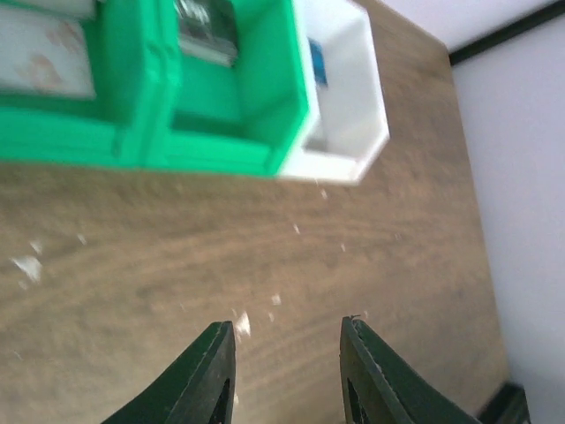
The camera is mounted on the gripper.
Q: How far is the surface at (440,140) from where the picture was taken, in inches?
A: 25.3 in.
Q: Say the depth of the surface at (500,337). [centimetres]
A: 68.4 cm.
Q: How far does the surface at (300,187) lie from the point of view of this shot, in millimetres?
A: 373 mm.
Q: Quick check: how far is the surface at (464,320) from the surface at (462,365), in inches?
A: 2.9 in.
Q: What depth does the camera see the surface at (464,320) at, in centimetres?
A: 58.9 cm.
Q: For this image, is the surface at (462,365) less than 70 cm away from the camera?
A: Yep.
